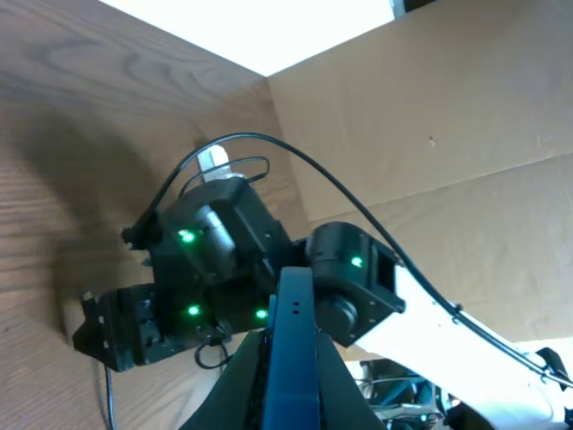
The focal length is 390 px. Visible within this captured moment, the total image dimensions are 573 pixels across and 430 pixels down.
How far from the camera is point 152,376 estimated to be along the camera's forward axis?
45.0cm

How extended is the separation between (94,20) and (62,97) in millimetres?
146

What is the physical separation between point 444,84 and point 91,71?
2.347 feet

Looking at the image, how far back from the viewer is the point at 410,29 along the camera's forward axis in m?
0.876

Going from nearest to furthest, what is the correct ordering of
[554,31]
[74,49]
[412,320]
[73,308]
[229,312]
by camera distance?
1. [412,320]
2. [229,312]
3. [73,308]
4. [74,49]
5. [554,31]

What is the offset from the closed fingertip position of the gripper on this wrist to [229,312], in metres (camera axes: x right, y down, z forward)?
(-0.043, 0.040, 0.202)

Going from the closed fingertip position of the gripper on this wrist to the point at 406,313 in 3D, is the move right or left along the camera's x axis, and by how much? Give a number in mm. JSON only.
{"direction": "right", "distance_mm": 82}

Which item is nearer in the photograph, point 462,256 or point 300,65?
point 462,256

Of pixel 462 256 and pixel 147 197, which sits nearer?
pixel 147 197

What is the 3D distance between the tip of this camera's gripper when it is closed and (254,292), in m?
0.192

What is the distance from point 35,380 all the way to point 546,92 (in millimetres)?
960

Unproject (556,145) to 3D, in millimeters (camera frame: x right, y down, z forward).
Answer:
(560, -145, 789)

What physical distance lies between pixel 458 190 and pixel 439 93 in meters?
0.223

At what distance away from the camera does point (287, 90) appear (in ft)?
3.358

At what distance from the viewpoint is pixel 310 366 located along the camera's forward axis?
75 millimetres

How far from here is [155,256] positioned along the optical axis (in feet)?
1.123

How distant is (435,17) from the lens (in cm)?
85.0

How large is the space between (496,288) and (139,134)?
0.808m

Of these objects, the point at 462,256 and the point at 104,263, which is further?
the point at 462,256

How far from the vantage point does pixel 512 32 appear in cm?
79.2

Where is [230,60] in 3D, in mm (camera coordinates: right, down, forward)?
(-124, -346, 869)

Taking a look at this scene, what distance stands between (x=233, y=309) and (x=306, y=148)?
0.767 meters

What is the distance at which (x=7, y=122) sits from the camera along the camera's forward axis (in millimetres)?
370

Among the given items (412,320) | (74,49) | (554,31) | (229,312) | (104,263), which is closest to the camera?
(412,320)

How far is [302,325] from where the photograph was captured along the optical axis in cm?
8.7

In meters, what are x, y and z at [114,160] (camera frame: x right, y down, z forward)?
(-0.213, -0.067, 0.482)

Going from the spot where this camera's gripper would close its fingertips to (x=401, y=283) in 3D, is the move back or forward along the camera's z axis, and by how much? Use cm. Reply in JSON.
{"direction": "forward", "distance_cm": 17.6}
